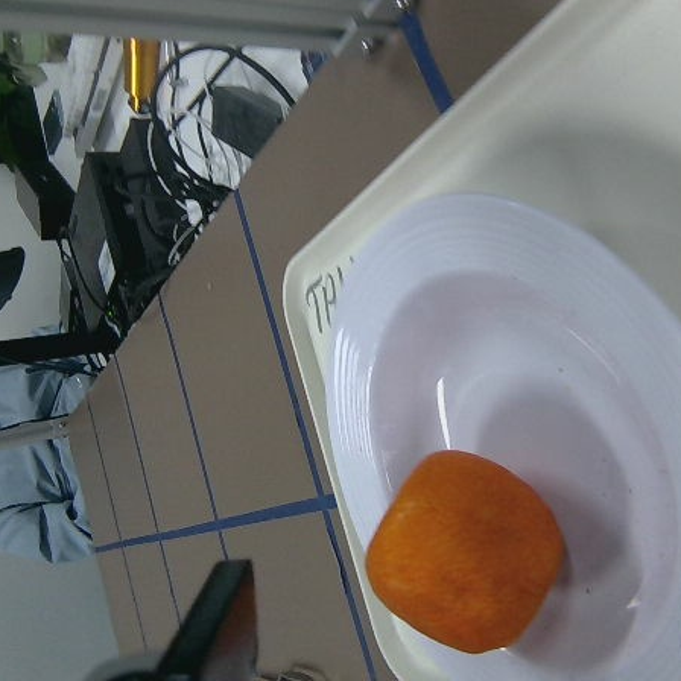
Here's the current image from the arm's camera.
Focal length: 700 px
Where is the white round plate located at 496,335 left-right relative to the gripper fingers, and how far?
Roughly 0.9 in right.
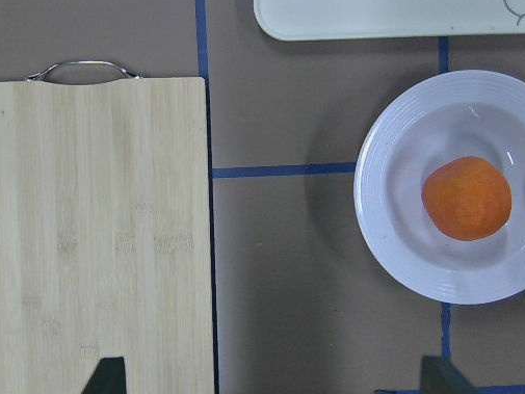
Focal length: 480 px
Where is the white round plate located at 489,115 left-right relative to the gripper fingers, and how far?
Roughly 9.3 in right.
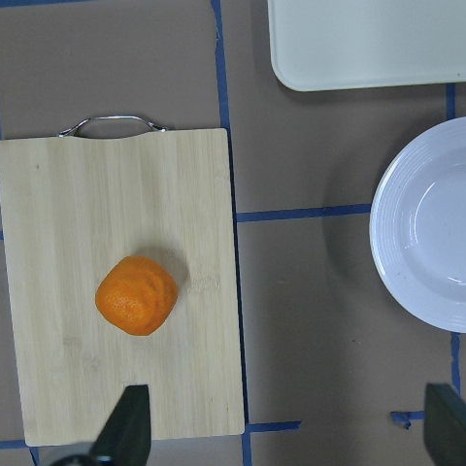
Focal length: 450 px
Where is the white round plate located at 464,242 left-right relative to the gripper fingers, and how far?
Roughly 8.8 in right.
